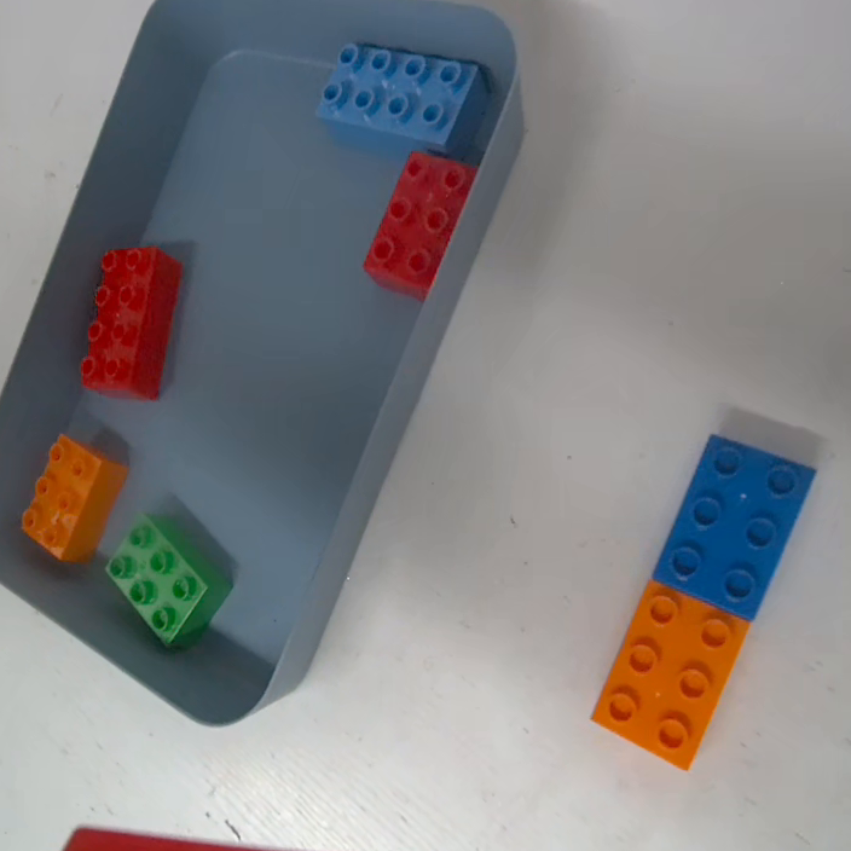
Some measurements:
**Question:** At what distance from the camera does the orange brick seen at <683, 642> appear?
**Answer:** About 258 millimetres from the camera.

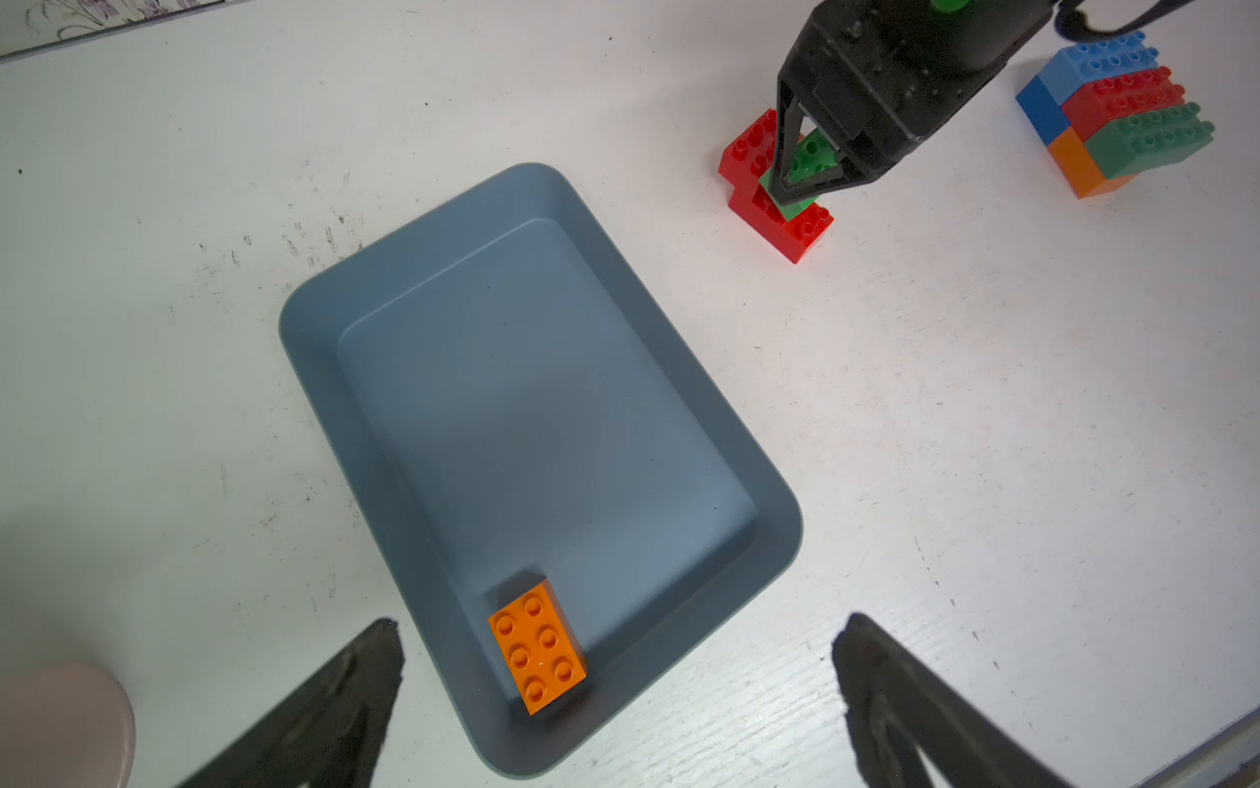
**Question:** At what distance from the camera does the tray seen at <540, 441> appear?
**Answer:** About 272 millimetres from the camera.

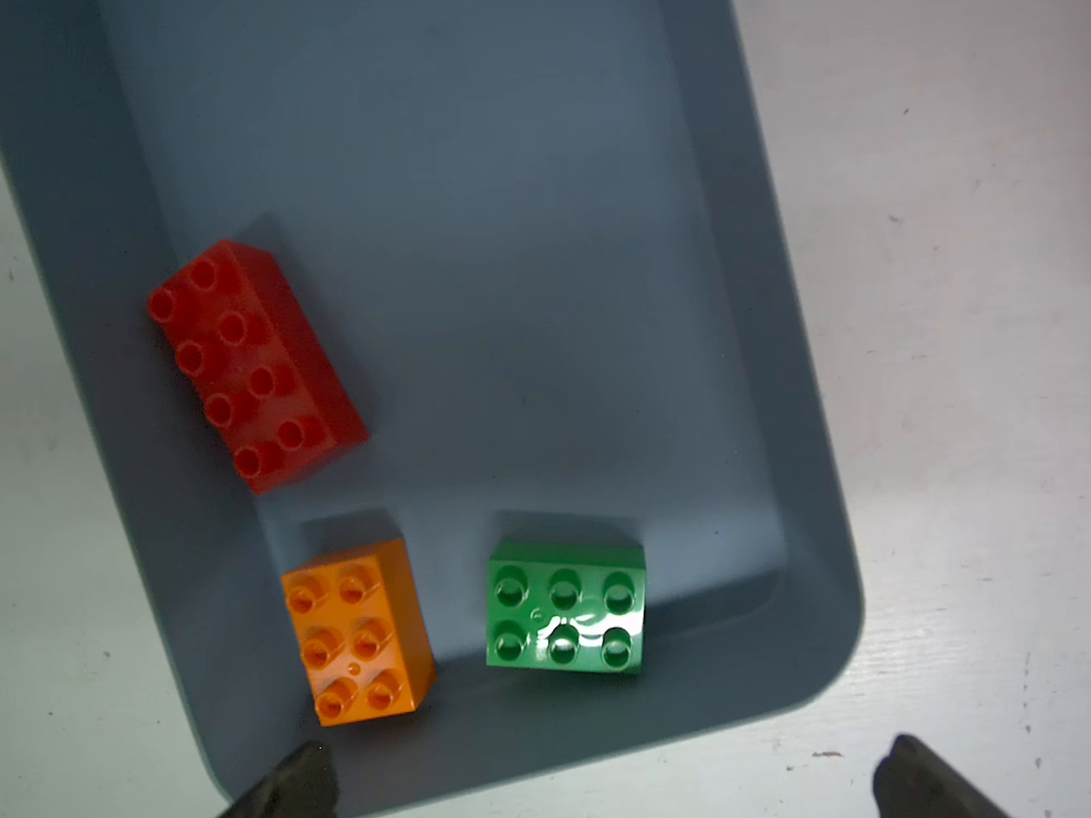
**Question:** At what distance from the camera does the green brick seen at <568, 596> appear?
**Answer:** About 166 millimetres from the camera.

